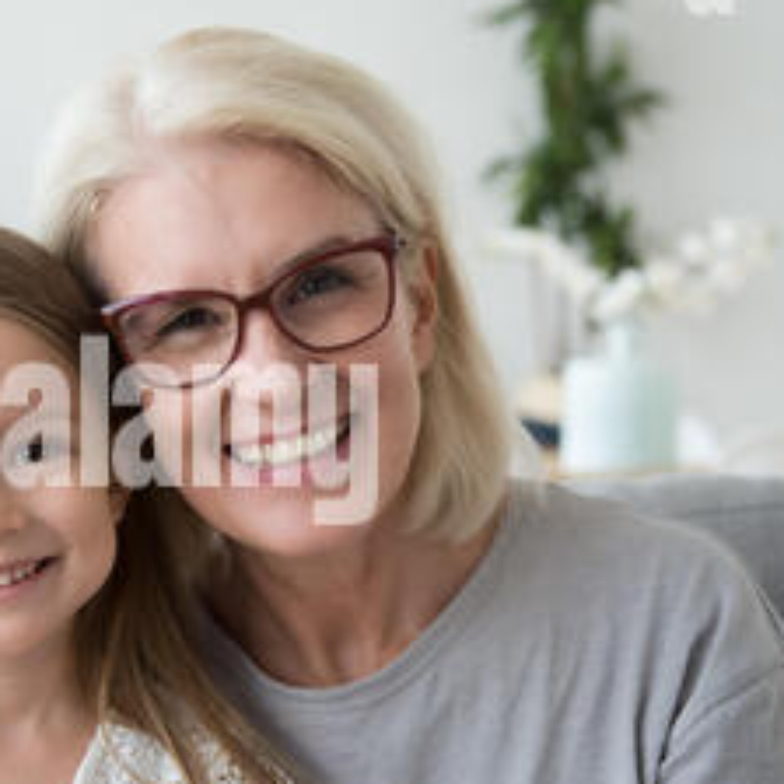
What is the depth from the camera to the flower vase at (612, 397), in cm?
273.6
